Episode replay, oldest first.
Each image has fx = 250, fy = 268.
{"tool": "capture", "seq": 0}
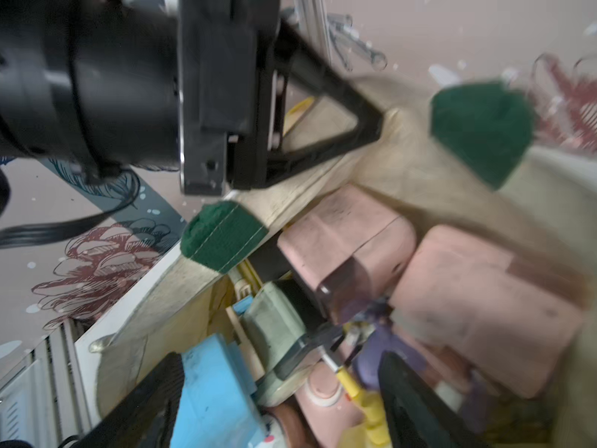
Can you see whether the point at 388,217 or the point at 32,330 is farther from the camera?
The point at 32,330 sits farther back.
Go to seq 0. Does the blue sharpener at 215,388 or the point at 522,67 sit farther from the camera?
the point at 522,67
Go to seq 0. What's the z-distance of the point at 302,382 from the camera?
The camera is 0.222 m from the point at 302,382.
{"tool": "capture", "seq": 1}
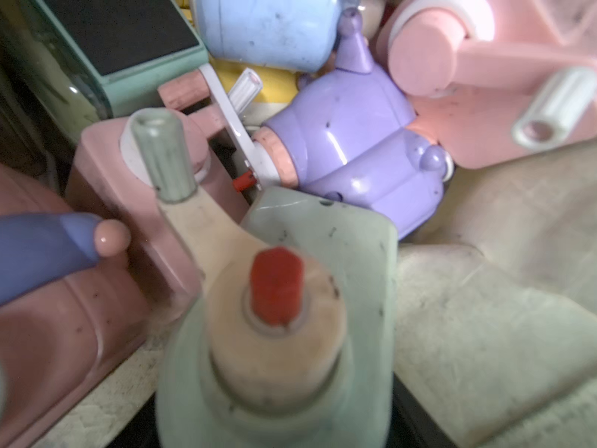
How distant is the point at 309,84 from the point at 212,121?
Roughly 0.048 m.
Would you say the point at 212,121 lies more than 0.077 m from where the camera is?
yes
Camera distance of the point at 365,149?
It's roughly 0.113 m from the lens.
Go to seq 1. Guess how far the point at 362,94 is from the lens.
0.112 m, roughly.
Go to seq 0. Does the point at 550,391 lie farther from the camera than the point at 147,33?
yes
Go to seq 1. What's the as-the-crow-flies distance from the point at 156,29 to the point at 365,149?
Just about 0.102 m.
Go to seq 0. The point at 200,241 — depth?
That's 0.128 m.
